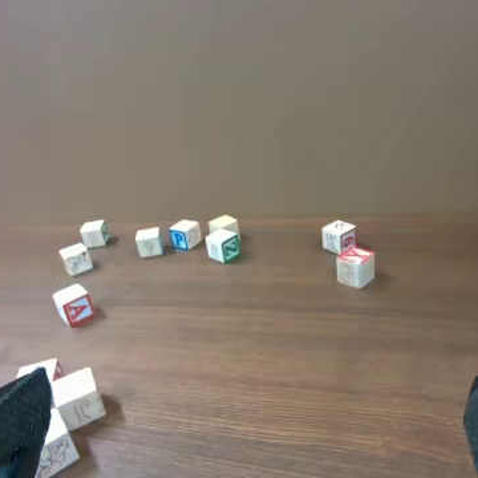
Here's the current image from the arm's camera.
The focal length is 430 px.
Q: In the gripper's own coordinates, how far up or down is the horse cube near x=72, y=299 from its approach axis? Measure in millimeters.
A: 174 mm down
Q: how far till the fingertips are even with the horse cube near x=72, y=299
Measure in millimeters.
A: 308 mm
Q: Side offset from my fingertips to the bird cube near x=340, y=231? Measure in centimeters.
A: 9.4 cm right
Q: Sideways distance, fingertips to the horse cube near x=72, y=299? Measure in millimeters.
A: 197 mm left
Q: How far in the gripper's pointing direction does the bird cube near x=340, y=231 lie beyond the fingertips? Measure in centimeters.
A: 39.5 cm
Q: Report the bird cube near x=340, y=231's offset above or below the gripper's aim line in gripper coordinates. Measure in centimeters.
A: 13.3 cm down
